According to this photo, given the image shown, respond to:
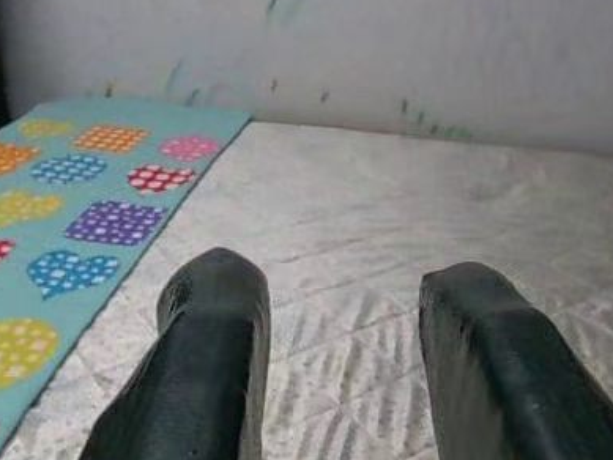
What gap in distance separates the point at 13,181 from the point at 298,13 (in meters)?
0.690

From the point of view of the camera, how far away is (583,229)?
1085 millimetres

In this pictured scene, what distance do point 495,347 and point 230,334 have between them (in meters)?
0.031

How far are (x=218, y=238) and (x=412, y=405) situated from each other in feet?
1.422

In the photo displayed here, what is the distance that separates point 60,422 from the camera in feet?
2.092

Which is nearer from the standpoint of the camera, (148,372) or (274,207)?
(148,372)

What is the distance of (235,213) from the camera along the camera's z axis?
1.064 metres

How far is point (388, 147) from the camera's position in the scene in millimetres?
1383

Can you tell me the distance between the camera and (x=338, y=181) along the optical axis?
120.5 centimetres

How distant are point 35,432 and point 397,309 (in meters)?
0.454

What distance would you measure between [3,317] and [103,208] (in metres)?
0.306

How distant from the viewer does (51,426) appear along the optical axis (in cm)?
63.3

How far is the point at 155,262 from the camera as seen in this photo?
3.024 feet

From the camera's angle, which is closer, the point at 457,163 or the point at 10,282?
the point at 10,282

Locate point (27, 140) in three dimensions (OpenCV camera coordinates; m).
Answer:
(-0.553, -0.176, 1.272)

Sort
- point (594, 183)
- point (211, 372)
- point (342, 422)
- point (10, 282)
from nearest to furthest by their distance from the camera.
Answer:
point (211, 372), point (342, 422), point (10, 282), point (594, 183)

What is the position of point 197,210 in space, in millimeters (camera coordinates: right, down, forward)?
(-181, -32, 1070)

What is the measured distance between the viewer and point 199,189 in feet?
3.741

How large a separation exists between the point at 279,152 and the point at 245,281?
1.246 metres

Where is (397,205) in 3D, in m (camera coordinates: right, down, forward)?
(0.159, -0.042, 1.126)

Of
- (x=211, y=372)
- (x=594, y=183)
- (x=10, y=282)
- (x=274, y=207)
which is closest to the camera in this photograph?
(x=211, y=372)

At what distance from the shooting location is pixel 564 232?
3.506 ft

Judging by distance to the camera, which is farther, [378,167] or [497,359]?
[378,167]
